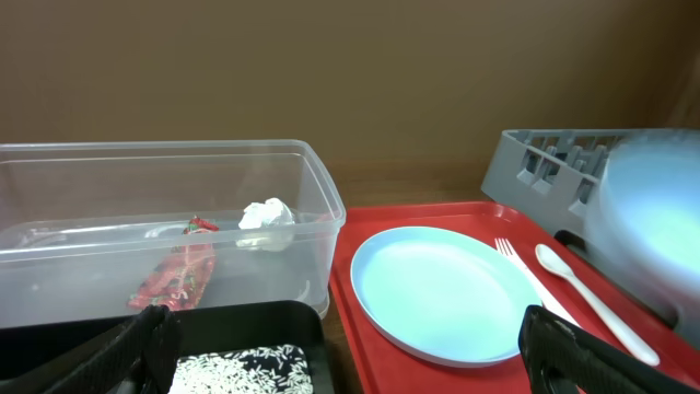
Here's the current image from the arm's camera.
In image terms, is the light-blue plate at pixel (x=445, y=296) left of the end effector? nope
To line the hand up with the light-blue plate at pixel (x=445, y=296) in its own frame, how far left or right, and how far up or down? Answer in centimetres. right by 9 centimeters, down by 17 centimeters
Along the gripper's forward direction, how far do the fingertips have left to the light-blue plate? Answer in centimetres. around 20 centimeters
